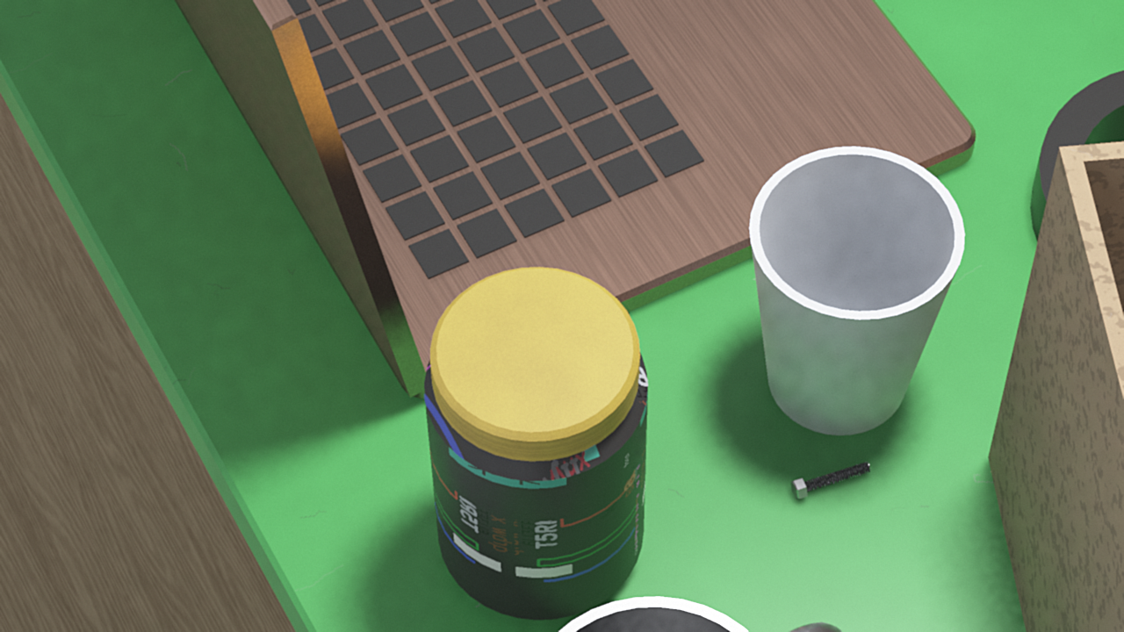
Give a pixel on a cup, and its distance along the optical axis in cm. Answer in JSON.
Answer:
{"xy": [850, 261], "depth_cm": 91.4}

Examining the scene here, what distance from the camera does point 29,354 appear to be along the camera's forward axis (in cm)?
205.2

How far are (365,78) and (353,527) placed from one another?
185 mm

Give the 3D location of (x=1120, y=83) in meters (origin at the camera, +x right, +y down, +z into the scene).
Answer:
(0.203, -0.084, 0.970)

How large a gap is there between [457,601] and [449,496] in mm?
62

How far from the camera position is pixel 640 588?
882mm

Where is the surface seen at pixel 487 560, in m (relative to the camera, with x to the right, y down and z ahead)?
(-0.023, 0.077, 0.844)

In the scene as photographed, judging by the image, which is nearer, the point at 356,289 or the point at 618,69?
the point at 356,289

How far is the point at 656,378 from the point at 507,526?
12.6 cm

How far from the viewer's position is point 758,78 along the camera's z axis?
989 millimetres

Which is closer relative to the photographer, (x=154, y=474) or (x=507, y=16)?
(x=507, y=16)

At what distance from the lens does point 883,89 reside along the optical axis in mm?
985

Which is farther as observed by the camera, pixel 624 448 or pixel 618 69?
pixel 618 69

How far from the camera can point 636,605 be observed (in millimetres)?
755

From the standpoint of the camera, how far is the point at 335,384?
3.047 feet

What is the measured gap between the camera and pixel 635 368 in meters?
0.797

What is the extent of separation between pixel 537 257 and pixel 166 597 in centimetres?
104.9

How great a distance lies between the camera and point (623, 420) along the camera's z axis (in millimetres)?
800
